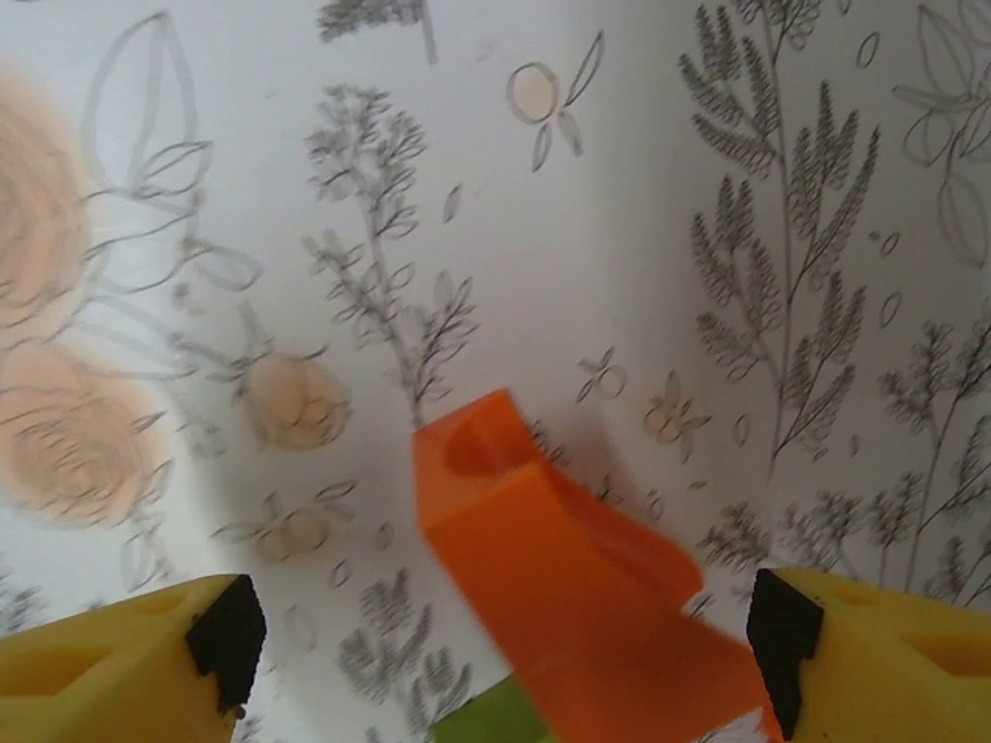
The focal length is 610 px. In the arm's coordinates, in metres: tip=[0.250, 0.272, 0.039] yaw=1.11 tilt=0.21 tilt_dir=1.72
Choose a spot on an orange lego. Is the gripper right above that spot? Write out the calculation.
Orange lego: at (573, 575)
Spot straight below the gripper: (507, 601)
Error right in the picture: about 0.009 m
Error up in the picture: about 0.008 m
Picture right, in the arm's axes = (cos(yaw), sin(yaw)) = (cos(1.11), sin(1.11)) = (0.445, 0.896)
Picture up, in the arm's axes = (-sin(yaw), cos(yaw)) = (-0.896, 0.445)
Move = error right * picture right + error up * picture up = 0.009 * (0.445, 0.896) + 0.008 * (-0.896, 0.445) = (-0.003, 0.012) m
New position = tip + move = (0.250, 0.272) + (-0.003, 0.012) = (0.247, 0.284) m
Distance to move = sqrt((-0.003)^2 + 0.012^2) = 0.012 m
Lined up (within 0.02 m)? 0.012 < 0.02, so yes
